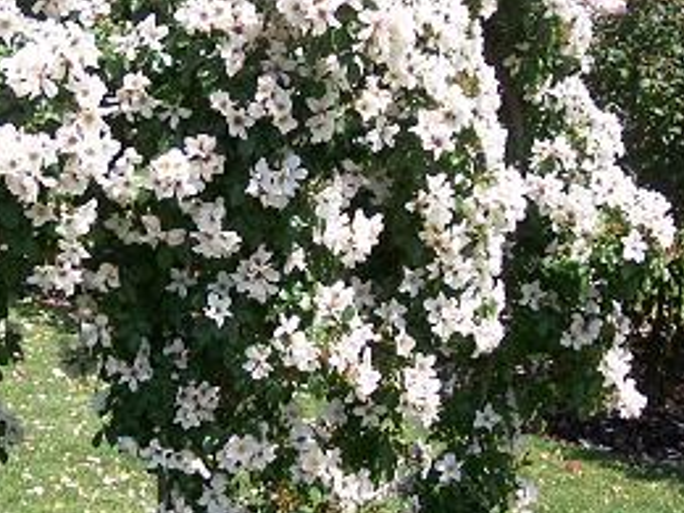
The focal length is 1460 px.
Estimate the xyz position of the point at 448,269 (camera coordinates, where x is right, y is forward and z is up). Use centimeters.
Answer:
(29, 409, -4)

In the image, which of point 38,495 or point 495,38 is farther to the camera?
point 38,495

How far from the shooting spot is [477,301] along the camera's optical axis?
4166mm

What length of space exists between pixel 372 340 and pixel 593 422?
652 cm

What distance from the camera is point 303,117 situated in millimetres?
3737

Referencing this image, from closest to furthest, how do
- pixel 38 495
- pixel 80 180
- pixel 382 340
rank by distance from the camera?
pixel 80 180
pixel 382 340
pixel 38 495

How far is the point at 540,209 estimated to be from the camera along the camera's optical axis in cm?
463

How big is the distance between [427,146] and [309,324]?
558 mm

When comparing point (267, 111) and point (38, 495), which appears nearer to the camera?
point (267, 111)

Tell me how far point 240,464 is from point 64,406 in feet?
19.6

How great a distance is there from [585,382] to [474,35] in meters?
1.18

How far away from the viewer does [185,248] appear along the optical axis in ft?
12.1

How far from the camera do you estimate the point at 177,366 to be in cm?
383

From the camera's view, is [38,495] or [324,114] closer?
[324,114]

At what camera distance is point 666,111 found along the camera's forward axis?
1059 cm

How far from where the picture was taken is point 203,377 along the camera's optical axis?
12.7 feet

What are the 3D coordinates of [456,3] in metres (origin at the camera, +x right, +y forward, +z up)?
(0.31, 4.03, 0.69)

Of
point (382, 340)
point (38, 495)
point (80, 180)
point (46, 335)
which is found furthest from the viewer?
point (46, 335)

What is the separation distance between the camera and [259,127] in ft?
12.0

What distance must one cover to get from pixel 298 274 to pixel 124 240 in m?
0.47

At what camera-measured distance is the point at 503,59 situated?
4.75 meters

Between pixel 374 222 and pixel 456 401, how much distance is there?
1.04m

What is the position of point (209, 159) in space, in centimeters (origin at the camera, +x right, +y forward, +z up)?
(-33, 357, 24)
